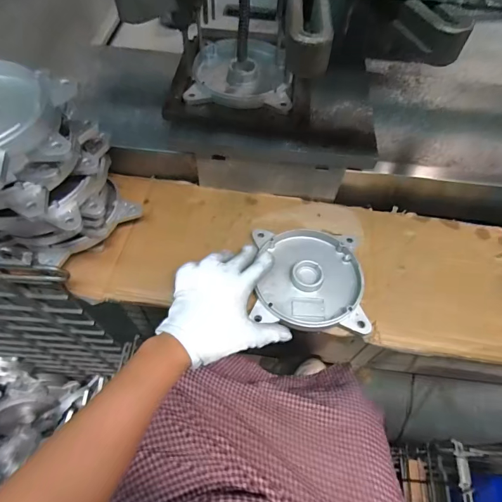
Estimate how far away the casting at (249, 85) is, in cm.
51.6
